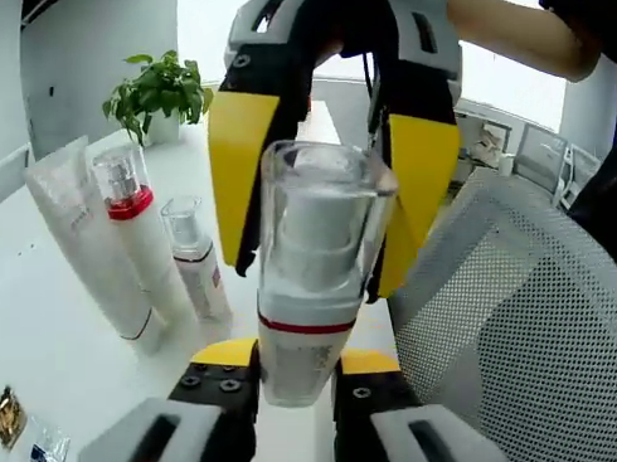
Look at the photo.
> checking depth order, the spot at pixel (443,278) or the spot at pixel (244,405) nearer the camera?
The spot at pixel (244,405).
> Measure the spot at pixel (136,37) to the spot at pixel (244,405), straight line.
About 2.869 m.
> How much is the distance from the spot at pixel (489,66) to the spot at pixel (495,295)?
About 2.870 m.
> Please compare the spot at pixel (495,295) and the spot at pixel (136,37) and say which is nearer to the camera.
The spot at pixel (495,295).
> how far away is the spot at pixel (222,156) from the camera in this shot
About 0.065 m.
> Tell me how far into the scene the spot at pixel (322,81) sits, measured from the camera.
About 1.979 m.
> Estimate depth: the spot at pixel (489,66).
About 1.800 m.
